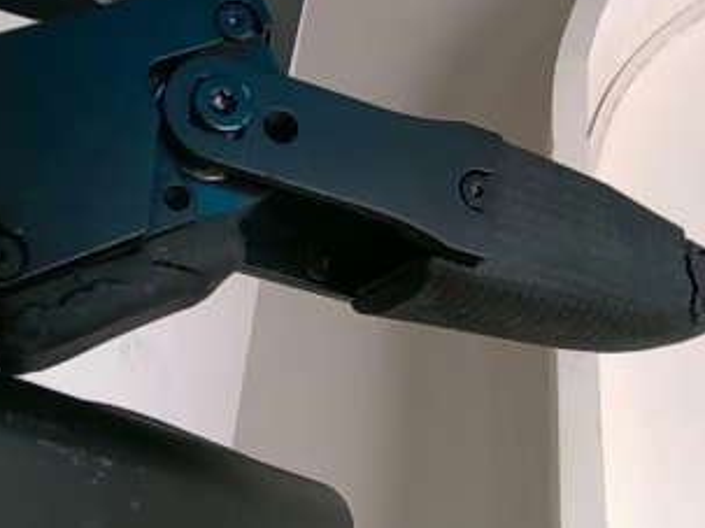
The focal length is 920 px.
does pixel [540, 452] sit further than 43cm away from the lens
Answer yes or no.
Yes.

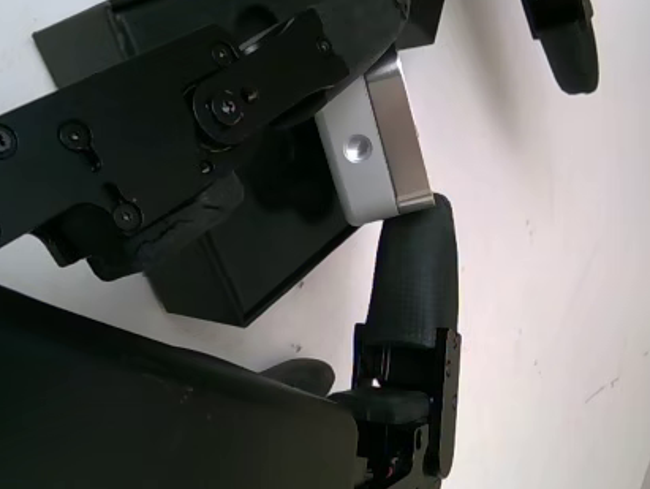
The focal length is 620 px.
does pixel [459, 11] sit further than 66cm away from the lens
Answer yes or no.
No.

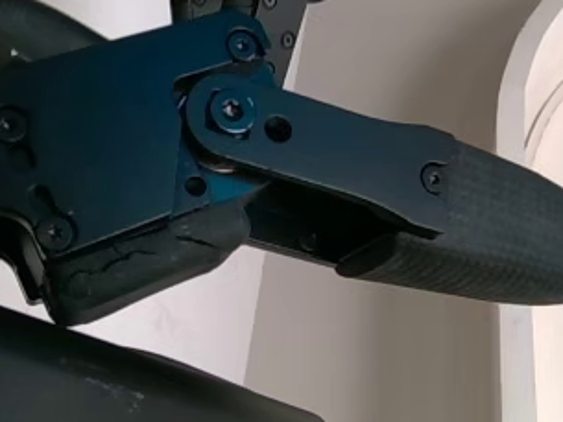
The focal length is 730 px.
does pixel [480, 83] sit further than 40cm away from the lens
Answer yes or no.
Yes.

